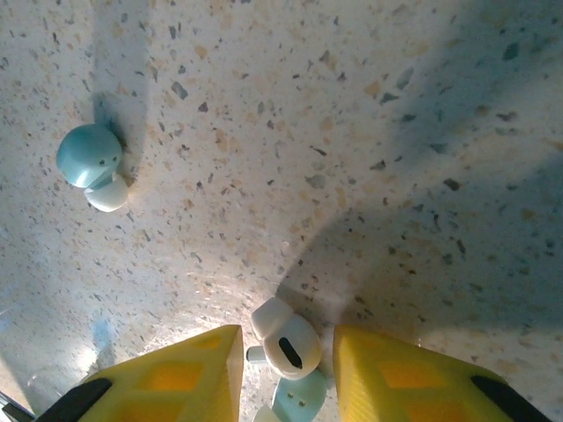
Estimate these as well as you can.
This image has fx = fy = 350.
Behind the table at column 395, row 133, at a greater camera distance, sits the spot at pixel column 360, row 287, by 21mm.
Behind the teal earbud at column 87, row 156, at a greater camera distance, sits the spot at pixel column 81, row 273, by 66mm.
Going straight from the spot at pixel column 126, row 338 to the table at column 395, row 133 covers 164mm.
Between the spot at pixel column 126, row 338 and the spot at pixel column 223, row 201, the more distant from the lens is the spot at pixel column 126, row 338.
